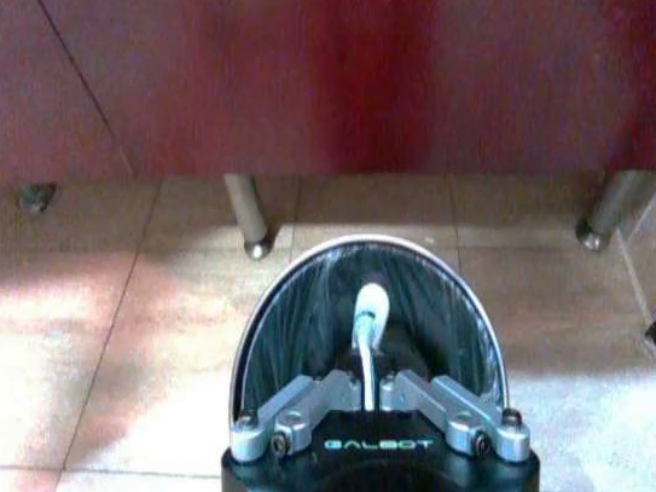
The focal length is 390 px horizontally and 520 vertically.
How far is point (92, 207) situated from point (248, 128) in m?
0.515

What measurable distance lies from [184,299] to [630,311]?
2.467 feet

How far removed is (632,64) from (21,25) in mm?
675

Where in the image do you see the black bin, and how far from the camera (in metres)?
[273, 329], 0.388 metres

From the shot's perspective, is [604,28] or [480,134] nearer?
[604,28]

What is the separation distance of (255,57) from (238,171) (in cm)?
14.8

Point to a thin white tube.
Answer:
(369, 316)

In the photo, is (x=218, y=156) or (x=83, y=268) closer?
(x=218, y=156)

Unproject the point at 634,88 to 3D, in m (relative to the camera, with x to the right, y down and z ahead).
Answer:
(0.352, -0.135, 0.431)

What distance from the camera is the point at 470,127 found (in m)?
0.483

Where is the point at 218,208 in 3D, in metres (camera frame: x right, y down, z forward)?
(-0.222, -0.056, 0.804)

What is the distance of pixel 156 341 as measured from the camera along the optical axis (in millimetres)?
682

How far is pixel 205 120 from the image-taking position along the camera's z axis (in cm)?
50.8

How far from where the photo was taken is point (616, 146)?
18.94 inches

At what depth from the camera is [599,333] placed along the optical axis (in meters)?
0.601

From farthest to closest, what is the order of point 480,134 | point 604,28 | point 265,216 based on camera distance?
point 265,216, point 480,134, point 604,28

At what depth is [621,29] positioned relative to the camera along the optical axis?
0.392 meters

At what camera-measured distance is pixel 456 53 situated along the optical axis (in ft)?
1.391

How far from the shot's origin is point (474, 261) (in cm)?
68.6
